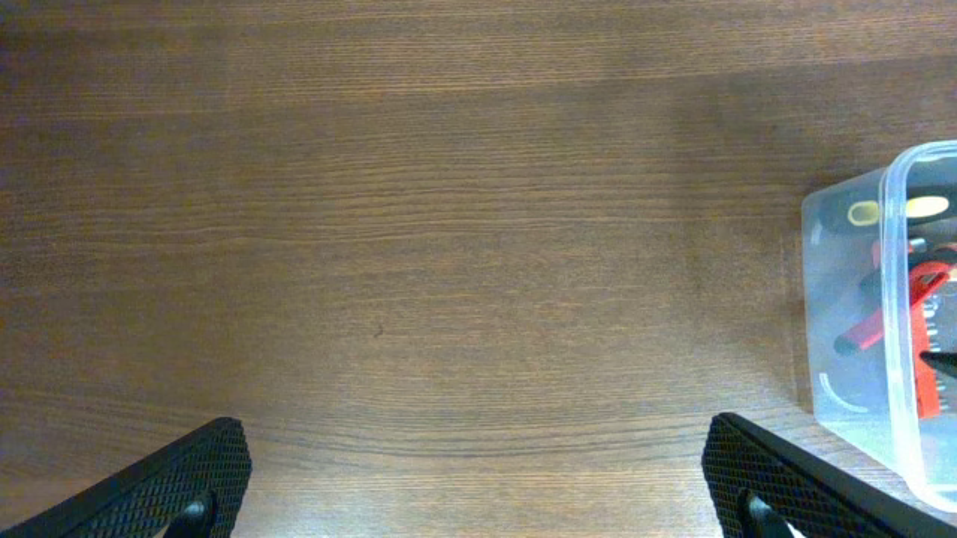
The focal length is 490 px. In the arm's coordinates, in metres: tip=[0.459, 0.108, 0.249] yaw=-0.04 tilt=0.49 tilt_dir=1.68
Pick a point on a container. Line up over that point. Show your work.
Container: at (878, 226)
Going straight down, the gripper lands at: (505, 326)
Error right in the image ≈ 0.199 m
Error up in the image ≈ 0.064 m
Image right, in the arm's axes = (cos(yaw), sin(yaw)) = (cos(-0.04), sin(-0.04)) = (0.999, -0.040)
Image up, in the arm's axes = (-sin(yaw), cos(yaw)) = (0.040, 0.999)
Move = error right × image right + error up × image up = 0.199 × (0.999, -0.040) + 0.064 × (0.040, 0.999) = (0.201, 0.056) m
New position = tip + move = (0.459, 0.108) + (0.201, 0.056) = (0.660, 0.164) m
Length of the move = √(0.201² + 0.056²) = 0.209 m
Lined up before the move (within 0.02 m)? 0.209 ≥ 0.02, so no
